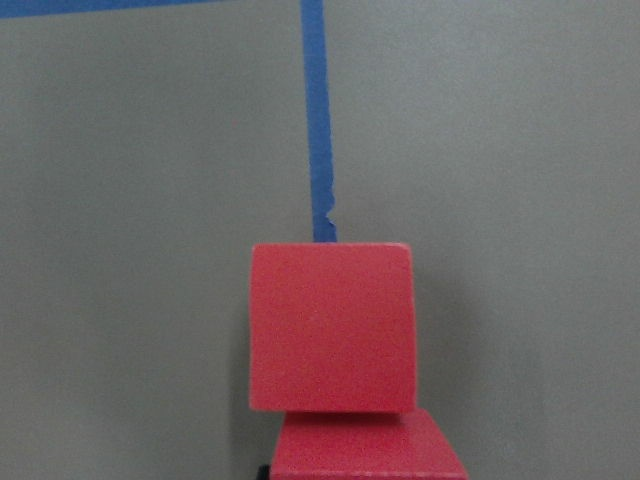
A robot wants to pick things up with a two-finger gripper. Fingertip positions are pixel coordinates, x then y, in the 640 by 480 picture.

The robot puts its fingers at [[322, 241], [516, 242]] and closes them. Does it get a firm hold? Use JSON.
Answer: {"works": false, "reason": "finger_hits_object"}

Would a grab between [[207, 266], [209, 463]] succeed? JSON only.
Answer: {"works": false, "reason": "misses"}

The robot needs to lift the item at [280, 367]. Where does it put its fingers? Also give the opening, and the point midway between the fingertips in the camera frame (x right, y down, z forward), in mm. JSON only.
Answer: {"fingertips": [[235, 318], [430, 318]], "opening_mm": 71, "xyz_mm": [4, 29, 168]}

